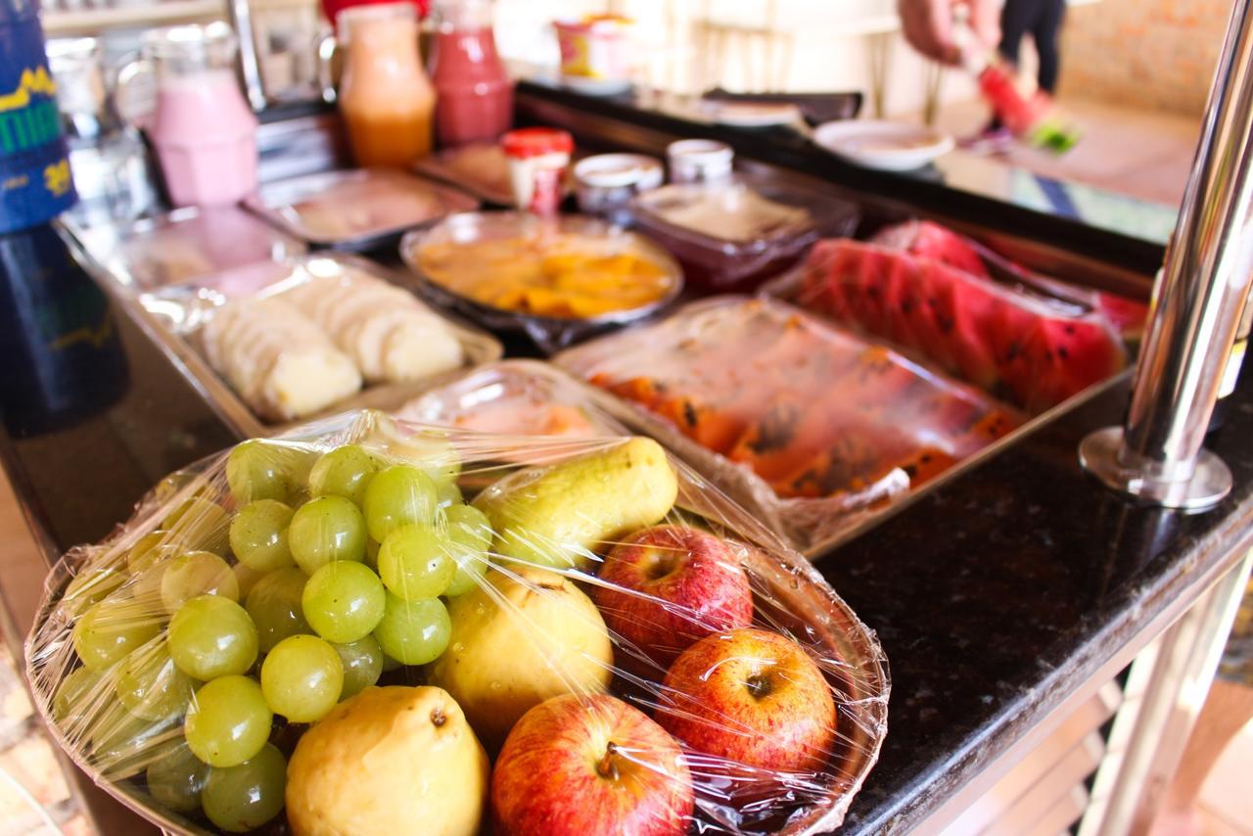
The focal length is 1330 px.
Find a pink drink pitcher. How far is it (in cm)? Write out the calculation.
Position in the image: (201, 116)
Opposite edges: (183, 26), (217, 205)
Apparent size = sqrt((217 - 183)^2 + (205 - 26)^2) = 182 px
Physical size: about 18.4 cm
Distance = focal length * physical size / apparent size = 1330 * 18.4 / 182 = 134.5 cm
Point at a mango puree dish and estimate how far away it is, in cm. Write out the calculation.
Position in the image: (548, 275)
Opposite edges: (417, 262), (673, 285)
Apparent size = sqrt((673 - 417)^2 + (285 - 262)^2) = 257 px
Physical size: about 23.1 cm
Distance = focal length * physical size / apparent size = 1330 * 23.1 / 257 = 119.5 cm
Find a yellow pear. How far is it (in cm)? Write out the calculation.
Position in the image: (580, 503)
Opposite edges: (493, 531), (672, 473)
Apparent size = sqrt((672 - 493)^2 + (531 - 473)^2) = 188 px
Physical size: about 10.0 cm
Distance = focal length * physical size / apparent size = 1330 * 10.0 / 188 = 70.7 cm
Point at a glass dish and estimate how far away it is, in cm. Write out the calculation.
Position in the image: (540, 272)
Opposite edges: (402, 257), (680, 287)
Apparent size = sqrt((680 - 402)^2 + (287 - 257)^2) = 280 px
Physical size: about 25.5 cm
Distance = focal length * physical size / apparent size = 1330 * 25.5 / 280 = 121.1 cm
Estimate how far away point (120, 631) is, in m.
0.636
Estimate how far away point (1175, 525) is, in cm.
81.8
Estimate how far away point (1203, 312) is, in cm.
79.6
